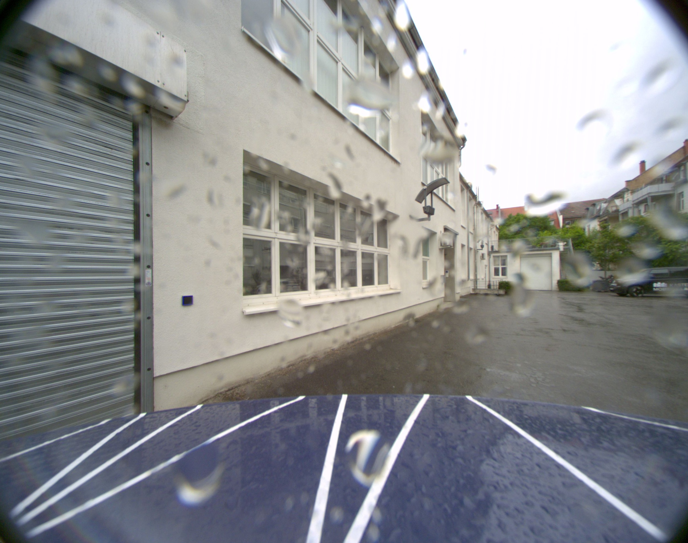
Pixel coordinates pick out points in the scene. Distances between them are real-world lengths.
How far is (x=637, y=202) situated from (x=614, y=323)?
39230mm

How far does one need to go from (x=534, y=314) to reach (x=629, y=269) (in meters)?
27.9

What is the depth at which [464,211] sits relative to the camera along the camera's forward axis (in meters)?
16.8

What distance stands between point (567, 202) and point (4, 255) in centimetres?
8229

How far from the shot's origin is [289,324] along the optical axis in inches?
148

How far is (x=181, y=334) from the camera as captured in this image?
101 inches

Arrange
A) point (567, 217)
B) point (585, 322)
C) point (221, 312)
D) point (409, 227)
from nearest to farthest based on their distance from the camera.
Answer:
point (221, 312), point (409, 227), point (585, 322), point (567, 217)

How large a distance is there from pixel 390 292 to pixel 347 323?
2537 millimetres

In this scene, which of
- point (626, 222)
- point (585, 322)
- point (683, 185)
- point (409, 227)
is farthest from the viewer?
point (683, 185)

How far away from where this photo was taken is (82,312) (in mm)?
2000

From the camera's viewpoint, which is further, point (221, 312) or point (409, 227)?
point (409, 227)

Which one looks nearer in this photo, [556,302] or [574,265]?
[556,302]

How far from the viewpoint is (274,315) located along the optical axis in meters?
3.78

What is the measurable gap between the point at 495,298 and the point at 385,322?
41.6 feet

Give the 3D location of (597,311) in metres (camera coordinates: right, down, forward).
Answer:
(10.68, 1.59, 10.24)

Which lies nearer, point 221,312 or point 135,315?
point 135,315

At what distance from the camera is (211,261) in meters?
2.84

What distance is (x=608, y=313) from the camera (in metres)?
9.66

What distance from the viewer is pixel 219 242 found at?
2.87 m

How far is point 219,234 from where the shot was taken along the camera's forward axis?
113 inches

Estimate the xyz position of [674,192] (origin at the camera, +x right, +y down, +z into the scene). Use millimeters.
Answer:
(37200, -9255, 27313)

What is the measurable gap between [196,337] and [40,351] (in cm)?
108

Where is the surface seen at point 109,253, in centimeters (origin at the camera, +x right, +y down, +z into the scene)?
(-207, -18, 212)
